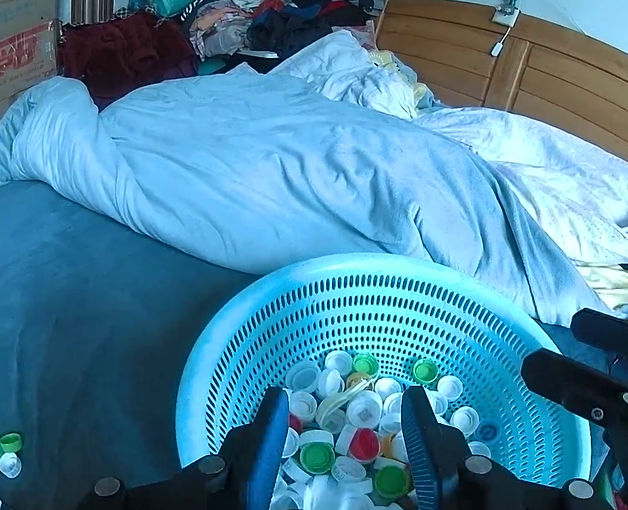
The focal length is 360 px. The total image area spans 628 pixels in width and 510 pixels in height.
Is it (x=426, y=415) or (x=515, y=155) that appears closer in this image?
(x=426, y=415)

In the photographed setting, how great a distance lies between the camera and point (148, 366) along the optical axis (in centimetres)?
37.8

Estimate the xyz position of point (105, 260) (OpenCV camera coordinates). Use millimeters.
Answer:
(-352, -3, 534)

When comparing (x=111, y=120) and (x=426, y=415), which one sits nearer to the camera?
(x=426, y=415)

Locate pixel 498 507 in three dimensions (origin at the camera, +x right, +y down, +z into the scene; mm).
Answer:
(37, 49, 51)

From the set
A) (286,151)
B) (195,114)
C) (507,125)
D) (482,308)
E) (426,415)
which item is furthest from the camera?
(195,114)

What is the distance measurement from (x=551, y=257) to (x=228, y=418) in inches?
19.26

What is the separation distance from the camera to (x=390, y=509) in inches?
9.23

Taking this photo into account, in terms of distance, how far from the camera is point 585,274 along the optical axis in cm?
49.4

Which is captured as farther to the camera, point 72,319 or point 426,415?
point 72,319

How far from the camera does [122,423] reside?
312mm

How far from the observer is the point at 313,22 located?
126.7 cm

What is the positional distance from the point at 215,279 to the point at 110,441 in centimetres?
27.8

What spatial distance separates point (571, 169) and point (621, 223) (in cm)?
18.0

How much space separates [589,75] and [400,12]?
82.6 centimetres

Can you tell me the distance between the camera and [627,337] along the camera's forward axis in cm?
12.7

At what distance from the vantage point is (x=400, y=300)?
0.399m

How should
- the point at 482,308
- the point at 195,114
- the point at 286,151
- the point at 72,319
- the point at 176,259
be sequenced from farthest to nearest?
the point at 195,114, the point at 286,151, the point at 176,259, the point at 72,319, the point at 482,308

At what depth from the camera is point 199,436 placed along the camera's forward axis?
0.223m

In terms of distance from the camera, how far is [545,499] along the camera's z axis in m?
0.051

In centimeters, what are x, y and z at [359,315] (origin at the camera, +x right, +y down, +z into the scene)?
(5.1, 6.8, 39.8)

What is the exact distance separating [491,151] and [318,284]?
1.935 feet

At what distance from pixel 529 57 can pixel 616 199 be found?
2.142 ft
